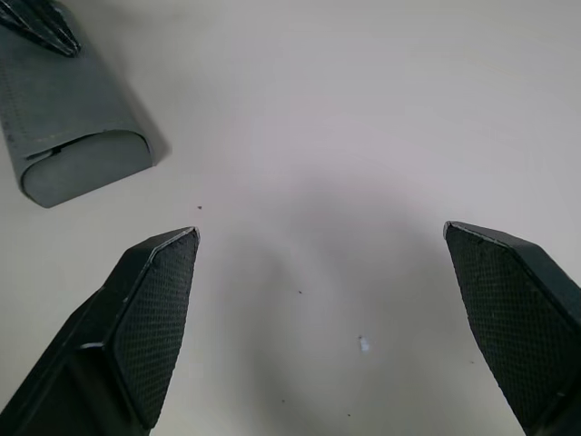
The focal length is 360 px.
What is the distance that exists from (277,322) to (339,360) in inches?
1.10

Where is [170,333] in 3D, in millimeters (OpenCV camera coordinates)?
(-26, 26, 78)

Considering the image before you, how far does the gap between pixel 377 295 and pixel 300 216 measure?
5.2 centimetres

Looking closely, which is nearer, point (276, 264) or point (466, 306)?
point (466, 306)

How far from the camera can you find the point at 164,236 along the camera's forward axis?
8.6cm

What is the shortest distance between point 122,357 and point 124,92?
22.3 cm

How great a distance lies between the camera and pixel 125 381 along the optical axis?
0.060m

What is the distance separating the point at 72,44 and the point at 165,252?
0.191 m

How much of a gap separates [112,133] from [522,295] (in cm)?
18.1

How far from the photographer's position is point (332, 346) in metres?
0.140

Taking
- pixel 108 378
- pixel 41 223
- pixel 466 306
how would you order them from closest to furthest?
pixel 108 378
pixel 466 306
pixel 41 223

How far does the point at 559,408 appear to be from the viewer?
0.060 meters

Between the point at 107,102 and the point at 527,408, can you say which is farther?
the point at 107,102

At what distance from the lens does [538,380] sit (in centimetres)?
6.4

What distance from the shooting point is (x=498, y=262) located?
0.076 metres

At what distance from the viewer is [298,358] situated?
0.449 ft

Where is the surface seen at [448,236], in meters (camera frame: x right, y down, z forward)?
(0.045, 0.006, 0.100)

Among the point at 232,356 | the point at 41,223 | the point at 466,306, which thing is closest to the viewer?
the point at 466,306

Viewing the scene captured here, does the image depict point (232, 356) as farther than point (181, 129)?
No

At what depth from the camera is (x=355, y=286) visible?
15.4cm

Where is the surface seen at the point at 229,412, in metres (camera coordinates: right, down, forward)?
(-0.020, 0.066, 0.119)

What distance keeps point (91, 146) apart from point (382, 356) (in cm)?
16.4

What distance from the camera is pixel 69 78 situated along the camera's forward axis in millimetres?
198
